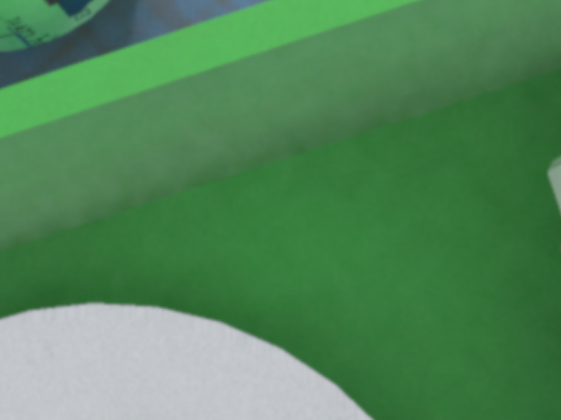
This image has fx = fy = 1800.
Find the depth of the point at (145, 305).
1. 23.8 cm
2. 46.4 cm
Answer:
2.
What's the distance between the point at (432, 66) and the point at (101, 13)?
1. 6.9 cm
2. 12.2 cm
Answer:
2.
Is the point at (494, 408) more remote from the camera than the point at (432, 66)?
1. Yes
2. No
Answer:
1.
Camera-to-point at (430, 404) range?
1. 15.2 cm
2. 45.9 cm
3. 8.8 cm
4. 26.4 cm
Answer:
2.
